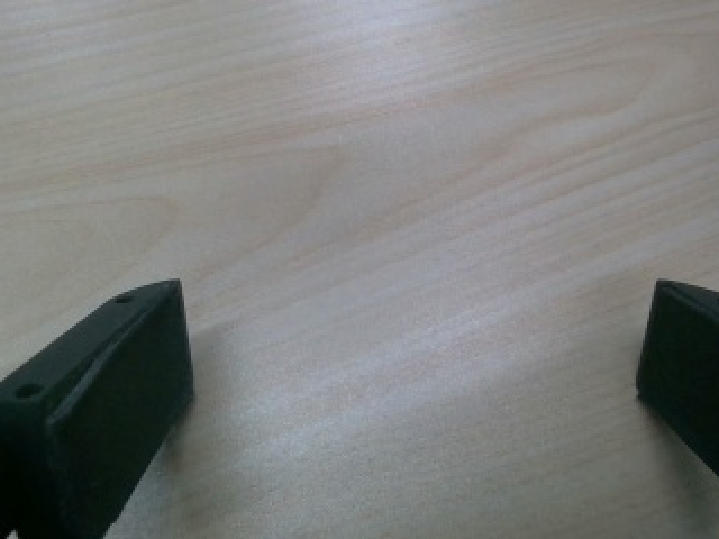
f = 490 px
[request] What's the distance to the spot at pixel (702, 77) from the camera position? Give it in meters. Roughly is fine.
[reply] Estimated at 0.14 m.
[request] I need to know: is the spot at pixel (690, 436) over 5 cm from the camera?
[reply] yes
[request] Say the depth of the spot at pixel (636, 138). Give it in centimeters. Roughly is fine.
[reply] Roughly 13 cm.
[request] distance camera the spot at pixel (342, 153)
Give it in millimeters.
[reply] The spot at pixel (342, 153) sits about 131 mm away.
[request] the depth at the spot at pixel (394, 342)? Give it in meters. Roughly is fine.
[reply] The spot at pixel (394, 342) sits about 0.11 m away.
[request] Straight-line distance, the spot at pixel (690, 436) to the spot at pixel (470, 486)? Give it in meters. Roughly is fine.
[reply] The distance is about 0.04 m.
